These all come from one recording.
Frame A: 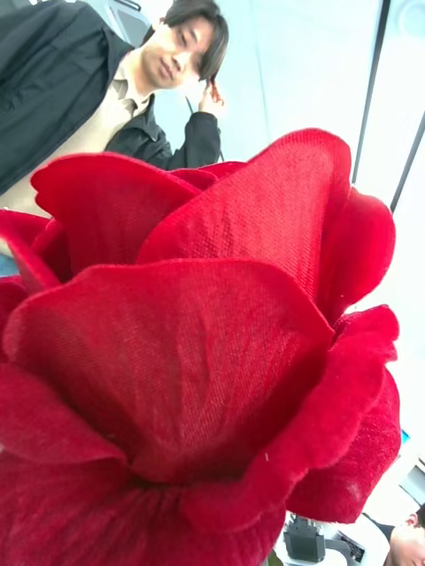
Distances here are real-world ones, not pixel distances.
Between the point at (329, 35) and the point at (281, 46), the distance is 1.1 feet.
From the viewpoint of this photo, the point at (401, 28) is 4.7 feet away.
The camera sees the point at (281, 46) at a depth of 6.3 feet.
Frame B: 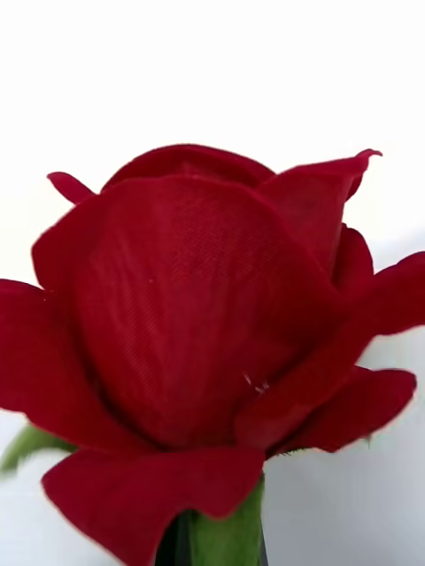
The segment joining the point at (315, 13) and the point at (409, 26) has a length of 0.2 feet.
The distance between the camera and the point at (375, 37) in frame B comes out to 0.6 feet.
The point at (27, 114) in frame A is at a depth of 2.1 feet.
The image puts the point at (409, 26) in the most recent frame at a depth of 0.6 feet.
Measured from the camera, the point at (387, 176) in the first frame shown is 7.1 feet away.
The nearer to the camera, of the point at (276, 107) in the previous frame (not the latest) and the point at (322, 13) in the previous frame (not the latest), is the point at (322, 13) in the previous frame (not the latest).
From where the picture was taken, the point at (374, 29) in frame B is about 0.6 feet away.
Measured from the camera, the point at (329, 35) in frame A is 5.5 feet away.
